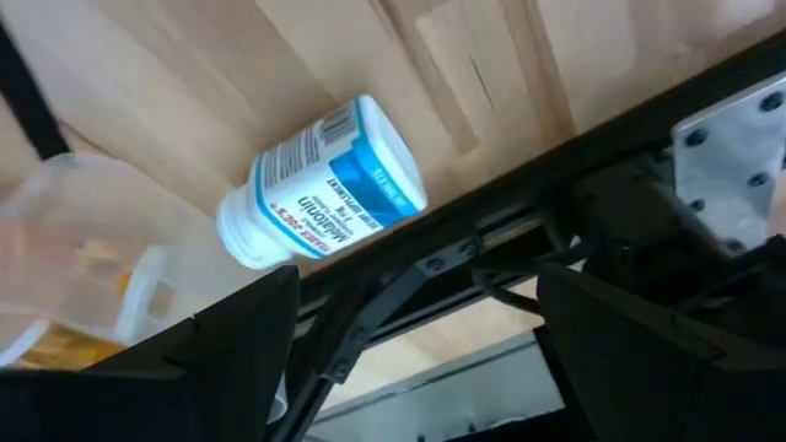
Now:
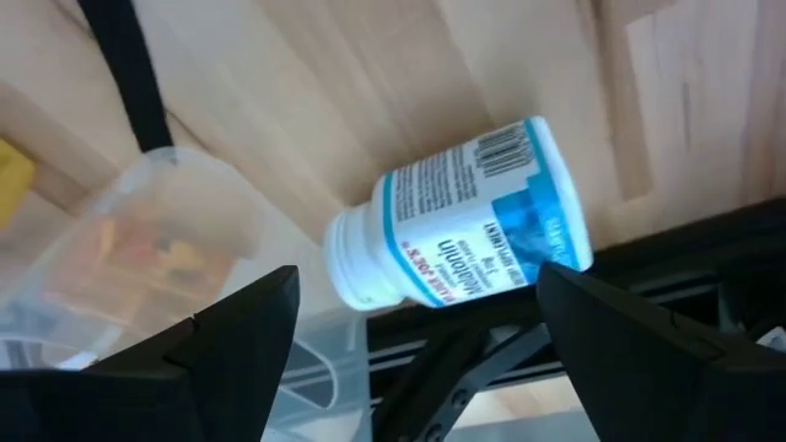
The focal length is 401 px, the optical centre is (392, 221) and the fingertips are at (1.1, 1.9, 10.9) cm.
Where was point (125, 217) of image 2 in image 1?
[35, 222]
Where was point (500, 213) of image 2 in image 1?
[337, 170]
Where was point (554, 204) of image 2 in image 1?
[373, 158]
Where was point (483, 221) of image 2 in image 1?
[325, 178]
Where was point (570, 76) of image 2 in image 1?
[385, 62]
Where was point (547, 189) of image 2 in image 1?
[365, 147]
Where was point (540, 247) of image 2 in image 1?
[379, 194]
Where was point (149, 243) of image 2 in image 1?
[63, 243]
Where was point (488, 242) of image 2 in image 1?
[335, 195]
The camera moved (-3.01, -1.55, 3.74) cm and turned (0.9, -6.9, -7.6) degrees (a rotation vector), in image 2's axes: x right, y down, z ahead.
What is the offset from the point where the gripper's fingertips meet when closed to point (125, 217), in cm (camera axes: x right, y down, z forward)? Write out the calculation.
Same point in image 1: (35, 222)
Lens distortion: small
With the camera's turn undone = (35, 222) rotated by (-0.9, 6.9, 7.6) degrees = (116, 188)
Disparity in y = 188 - 217 = -29 px
Pixels from centre = 188 - 221 = -33 px
Depth = (focal length × move down - pixels from centre × move ahead) / disparity = (401 × (-1.55) - (-33) × 3.74) / (-29) = (-621.55 - (-123.42)) / (-29) = -498.13 / (-29) = 17.2 cm
Right of the camera ≈ -11.6 cm
Down from the camera ≈ -0.1 cm
From the fingertips = (right, down, depth) - fingertips = (-11.6, -0.1, 17.2) - (1.1, 1.9, 10.9) = (-12.7, -2.0, 6.3) cm
Between the fingers? no
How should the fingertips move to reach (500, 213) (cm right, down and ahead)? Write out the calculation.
Same point in image 1: (337, 170)
Lens distortion: small
With the camera's turn undone = (337, 170) rotated by (-0.9, 6.9, 7.6) degrees = (392, 173)
Disparity in x = 392 - 500 = -108 px
Pixels from centre = 392 - 392 = 0 px
Depth = (focal length × move right - pixels from centre × move ahead) / disparity = (401 × (-3.01) - 0 × 3.74) / (-108) = (-1207.01 - 0) / (-108) = -1207.01 / (-108) = 11.2 cm
Right of the camera = (x - centre x) × depth / focal length = (500 - 392) × 11.2 / 401 = 3.0 cm
Down from the camera = (y - centre y) × depth / focal length = (213 - 221) × 11.2 / 401 = -0.2 cm
From the fingertips = (right, down, depth) - fingertips = (3.0, -0.2, 11.2) - (1.1, 1.9, 10.9) = (1.9, -2.1, 0.3) cm
Between the fingers? no
